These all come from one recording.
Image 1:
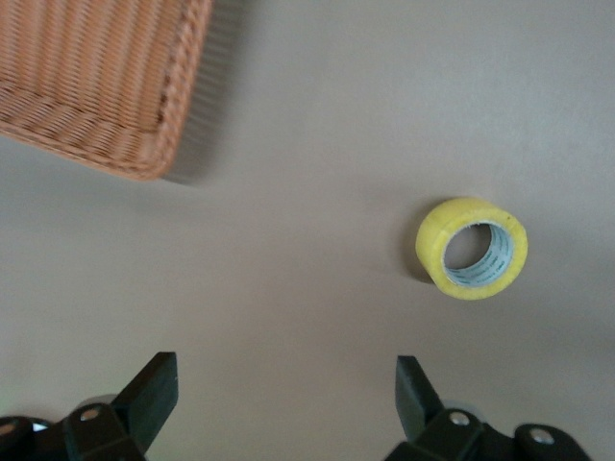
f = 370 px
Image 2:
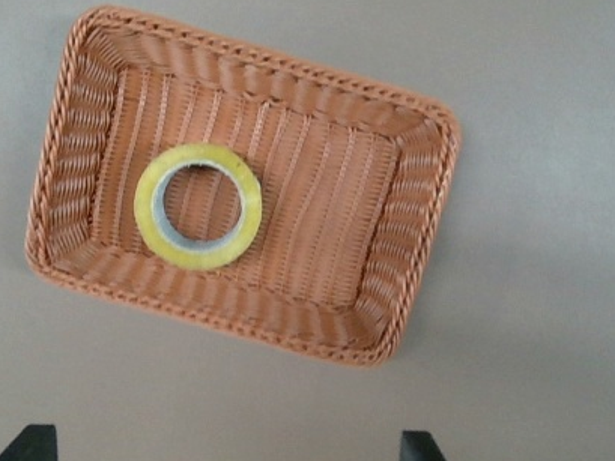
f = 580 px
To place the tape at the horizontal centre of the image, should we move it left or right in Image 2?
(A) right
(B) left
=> (A)
